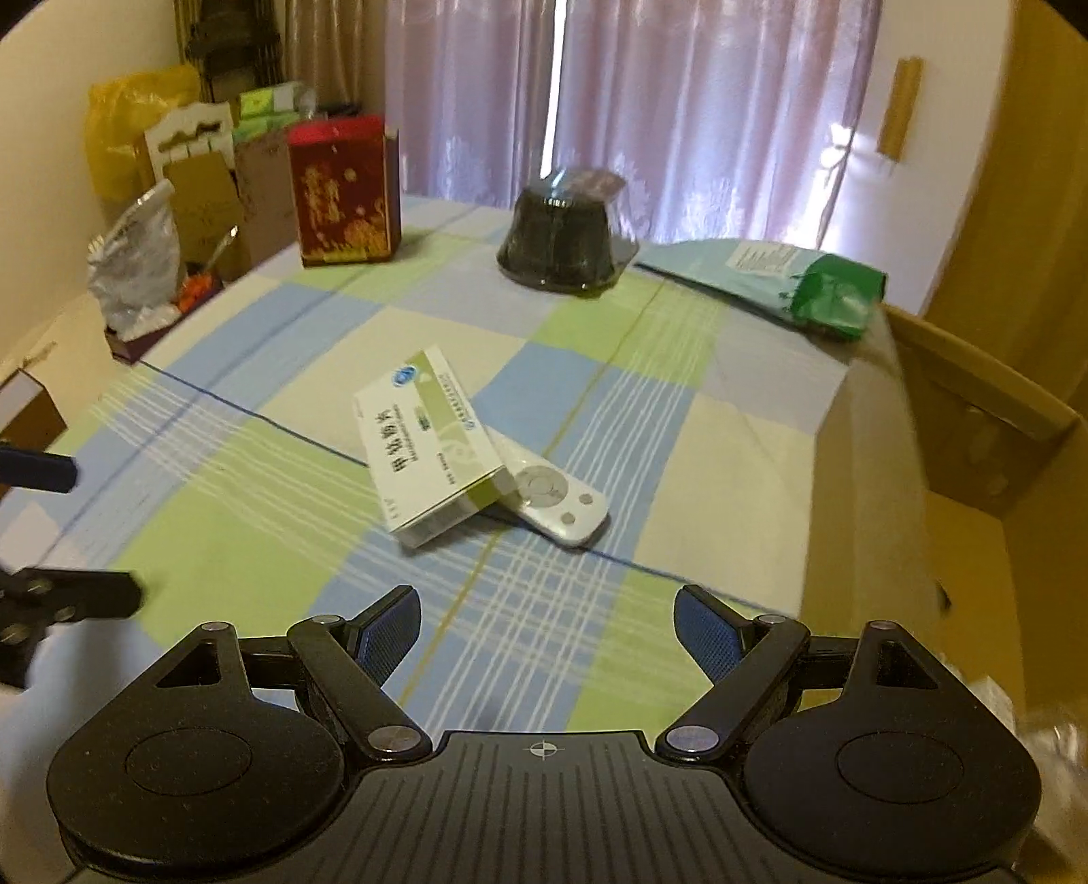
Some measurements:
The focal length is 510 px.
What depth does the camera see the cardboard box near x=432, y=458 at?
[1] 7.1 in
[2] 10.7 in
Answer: 2
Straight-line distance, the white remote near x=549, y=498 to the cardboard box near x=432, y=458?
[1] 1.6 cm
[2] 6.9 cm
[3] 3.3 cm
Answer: 2
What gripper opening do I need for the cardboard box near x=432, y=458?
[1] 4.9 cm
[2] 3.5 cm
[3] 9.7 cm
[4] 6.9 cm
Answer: 4
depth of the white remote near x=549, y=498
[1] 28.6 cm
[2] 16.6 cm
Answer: 1
